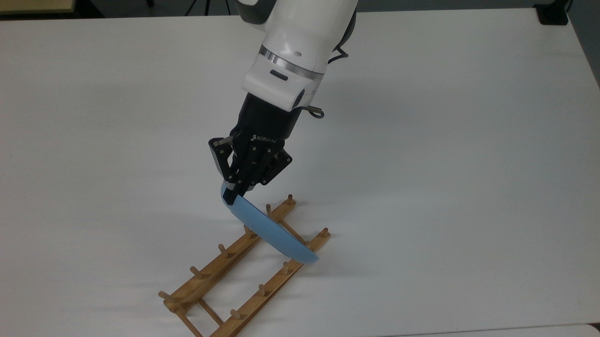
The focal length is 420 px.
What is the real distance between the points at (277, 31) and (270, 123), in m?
0.111
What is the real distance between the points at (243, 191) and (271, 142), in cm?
8.3
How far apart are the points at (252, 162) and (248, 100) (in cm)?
8.6
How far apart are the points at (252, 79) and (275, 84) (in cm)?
2.7
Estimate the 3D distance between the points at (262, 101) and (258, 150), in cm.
7.0
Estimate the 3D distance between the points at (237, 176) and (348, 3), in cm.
26.3
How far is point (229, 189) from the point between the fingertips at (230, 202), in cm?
2.9
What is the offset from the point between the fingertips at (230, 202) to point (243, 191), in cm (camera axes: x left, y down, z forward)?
-2.0, -1.8, -1.5
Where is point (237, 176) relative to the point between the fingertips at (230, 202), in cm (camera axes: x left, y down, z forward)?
-1.5, -3.9, -3.4
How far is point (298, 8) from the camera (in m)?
0.472
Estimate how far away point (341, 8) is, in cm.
47.5
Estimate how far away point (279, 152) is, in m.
0.592
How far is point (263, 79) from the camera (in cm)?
45.7
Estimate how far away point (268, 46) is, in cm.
49.9
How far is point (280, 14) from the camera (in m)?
0.490
